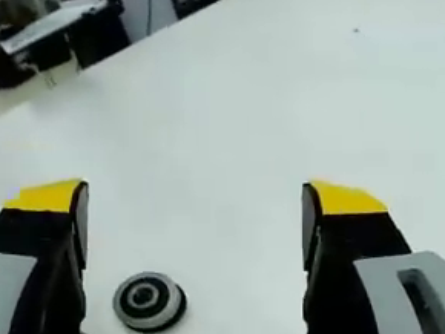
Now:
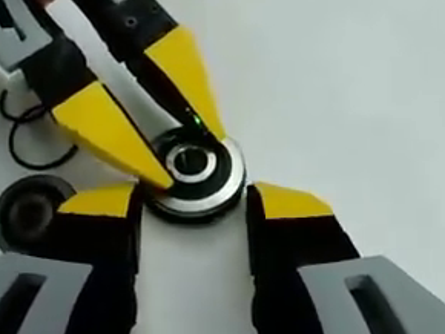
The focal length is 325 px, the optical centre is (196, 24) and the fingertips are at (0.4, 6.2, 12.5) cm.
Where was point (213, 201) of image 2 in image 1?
[163, 316]
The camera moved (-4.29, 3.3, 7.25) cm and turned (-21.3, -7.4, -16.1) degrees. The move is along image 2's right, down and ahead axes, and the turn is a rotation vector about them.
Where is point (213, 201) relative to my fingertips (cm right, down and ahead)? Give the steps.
Same point in image 1: (163, 316)
Lens distortion: too large to triangulate
Estimated depth ~ 10.4 cm
Right of the camera ~ 0.6 cm
Down from the camera ~ 6.3 cm
Offset = (right, down, depth) - fingertips = (0.6, 6.3, 10.4) - (0.4, 6.2, 12.5) = (0.2, 0.1, -2.1) cm
Between the fingers? yes
